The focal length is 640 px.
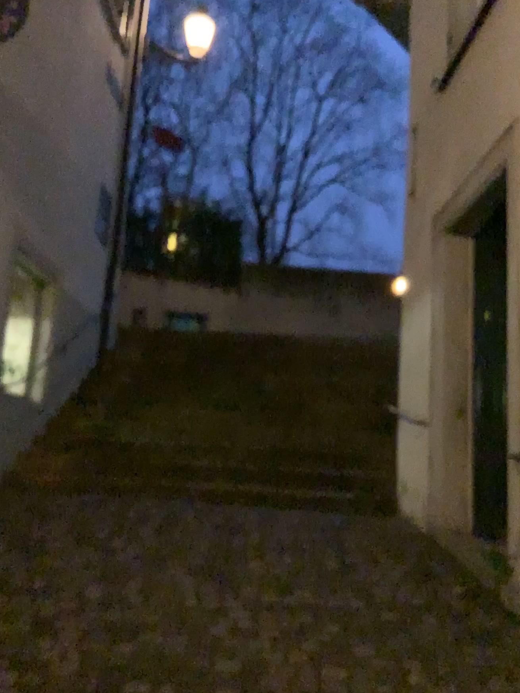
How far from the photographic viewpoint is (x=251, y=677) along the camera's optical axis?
2.28 meters

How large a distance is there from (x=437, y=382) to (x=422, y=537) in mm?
1085

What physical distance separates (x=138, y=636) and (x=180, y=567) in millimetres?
899

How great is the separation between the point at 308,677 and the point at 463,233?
3151 millimetres

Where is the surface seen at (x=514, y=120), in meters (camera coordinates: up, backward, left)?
(1.20, -3.42, -1.35)

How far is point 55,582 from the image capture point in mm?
3176

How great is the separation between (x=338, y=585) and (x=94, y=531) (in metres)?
1.65

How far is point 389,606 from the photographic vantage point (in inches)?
122

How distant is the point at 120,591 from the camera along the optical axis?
3.10 meters

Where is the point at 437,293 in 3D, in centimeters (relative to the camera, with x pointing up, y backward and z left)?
(39, -468, -129)

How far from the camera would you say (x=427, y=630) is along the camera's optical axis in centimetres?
283

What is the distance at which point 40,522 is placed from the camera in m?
4.24

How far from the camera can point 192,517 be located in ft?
15.1

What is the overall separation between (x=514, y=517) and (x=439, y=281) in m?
2.03

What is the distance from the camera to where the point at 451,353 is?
14.8ft

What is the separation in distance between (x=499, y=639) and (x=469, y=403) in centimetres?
180

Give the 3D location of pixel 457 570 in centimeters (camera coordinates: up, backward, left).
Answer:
(-127, -364, -112)

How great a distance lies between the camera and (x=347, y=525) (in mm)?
4545
